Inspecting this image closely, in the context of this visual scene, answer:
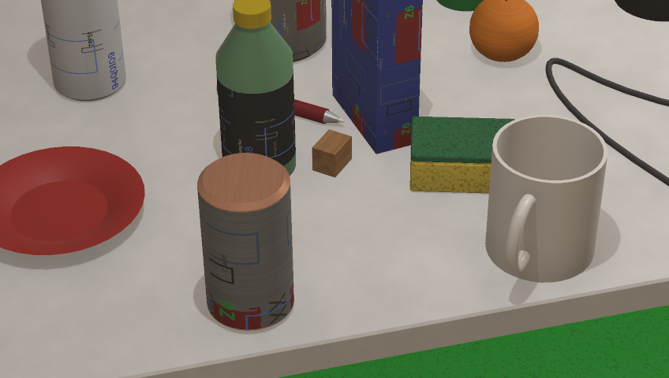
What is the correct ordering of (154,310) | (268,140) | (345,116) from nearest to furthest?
(154,310)
(268,140)
(345,116)

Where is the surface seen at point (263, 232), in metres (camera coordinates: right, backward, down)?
(-0.050, -1.037, 0.031)

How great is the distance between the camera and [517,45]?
1.345 m

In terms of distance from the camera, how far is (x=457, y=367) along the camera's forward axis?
205.4 cm

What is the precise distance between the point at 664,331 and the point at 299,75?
95.0cm

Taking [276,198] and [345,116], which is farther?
[345,116]

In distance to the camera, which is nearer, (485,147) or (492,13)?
(485,147)

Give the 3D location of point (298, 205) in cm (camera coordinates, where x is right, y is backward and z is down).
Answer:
(-2.9, -121.3, 1.4)

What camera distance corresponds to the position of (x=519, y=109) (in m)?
1.318

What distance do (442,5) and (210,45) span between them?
236 mm

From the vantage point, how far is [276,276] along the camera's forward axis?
1.070 m

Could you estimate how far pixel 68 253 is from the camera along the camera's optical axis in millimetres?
1168

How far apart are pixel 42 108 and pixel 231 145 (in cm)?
21.1

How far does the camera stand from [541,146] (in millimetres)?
1159

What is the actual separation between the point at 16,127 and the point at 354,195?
313 mm

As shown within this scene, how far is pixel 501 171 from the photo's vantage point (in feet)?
3.605

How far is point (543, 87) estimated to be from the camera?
134.5cm

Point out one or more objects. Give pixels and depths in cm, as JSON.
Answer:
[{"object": "can", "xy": [247, 240], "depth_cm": 103.8}, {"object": "sponge", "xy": [452, 153], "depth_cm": 120.4}]
